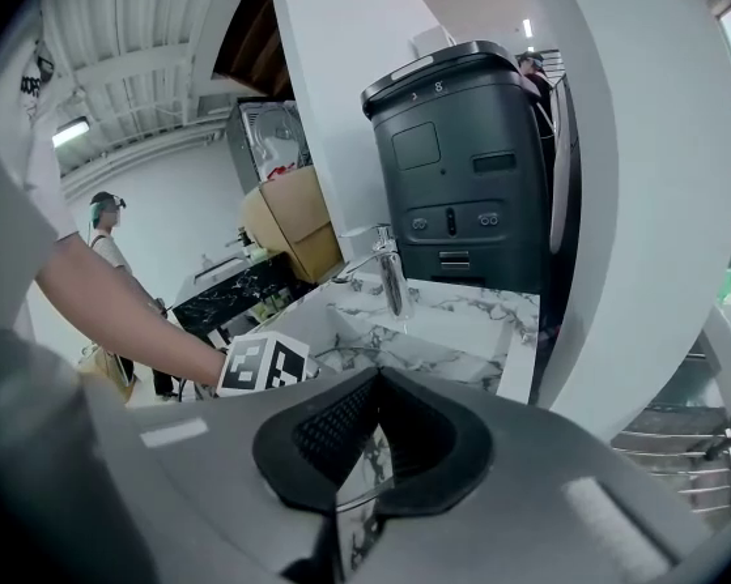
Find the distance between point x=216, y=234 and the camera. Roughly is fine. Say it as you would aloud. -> Ninety-nine inches.
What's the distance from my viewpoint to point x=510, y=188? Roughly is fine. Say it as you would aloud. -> Sixteen inches.
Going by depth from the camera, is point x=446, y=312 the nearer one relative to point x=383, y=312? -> Yes.
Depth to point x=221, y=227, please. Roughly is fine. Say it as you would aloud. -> One hundred inches.
